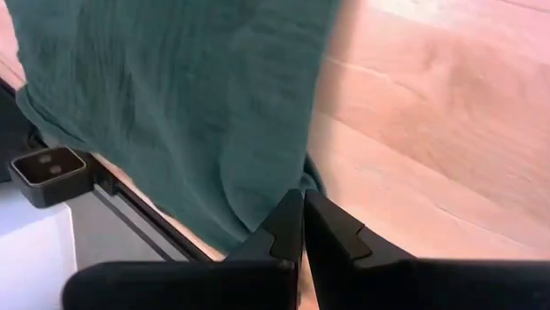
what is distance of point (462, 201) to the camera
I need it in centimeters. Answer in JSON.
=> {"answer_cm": 10.8}
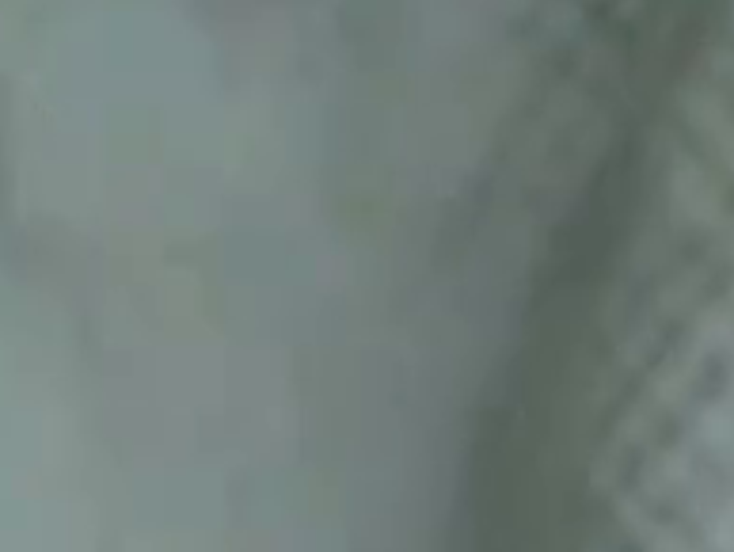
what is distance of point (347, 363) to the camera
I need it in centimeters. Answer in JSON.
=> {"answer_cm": 15.6}
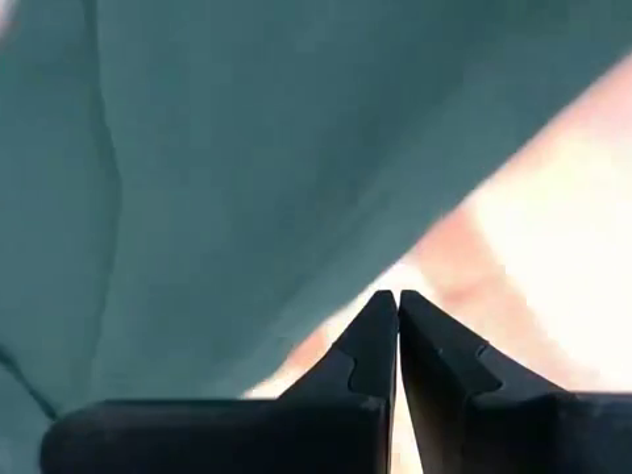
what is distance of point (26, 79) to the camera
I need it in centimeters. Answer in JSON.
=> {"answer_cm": 28.2}
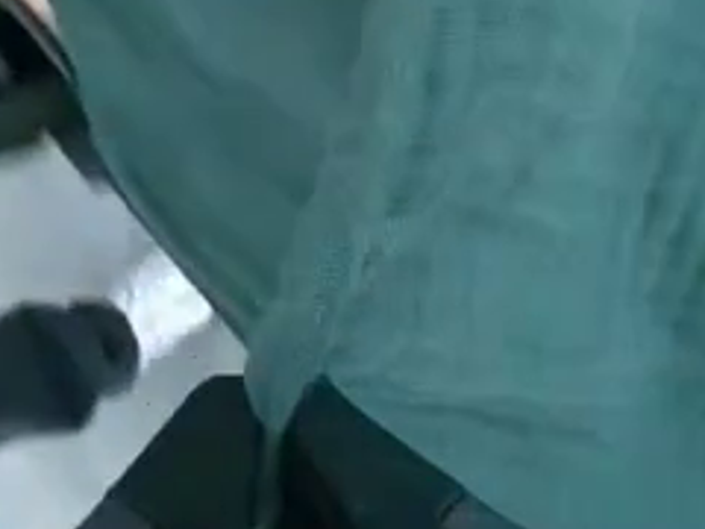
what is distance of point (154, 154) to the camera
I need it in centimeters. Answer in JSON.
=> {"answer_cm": 26.2}
